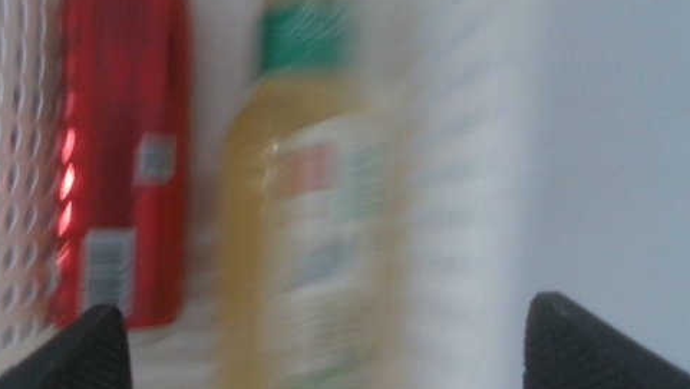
(1) Pixel (607, 312) is how far from the camera in inches? Tell me briefly.
Solution: 13.4 inches or so.
(2) What distance is pixel (165, 368) from the camera at in inches? Tell me briefly.
Solution: I'd say 12.0 inches.
(3) how far is pixel (596, 259) from pixel (165, 368) in real life
Answer in inches. Tell me briefly.
Solution: It comes to 8.7 inches.
(4) Check the photo: how much farther is pixel (682, 313) than pixel (72, 3) in inches? Tell me briefly.
Solution: 3.8 inches farther.
(5) how far away is pixel (72, 3) from pixel (607, 312)
Answer in inches. Tell me briefly.
Solution: I get 11.3 inches.
(6) Estimate the real-world distance between pixel (432, 49) and pixel (656, 145). Answer in inches. Tell me briefly.
Solution: Just about 4.9 inches.
(7) Depth reading at pixel (656, 145) in inches? Tell me briefly.
Solution: About 13.6 inches.
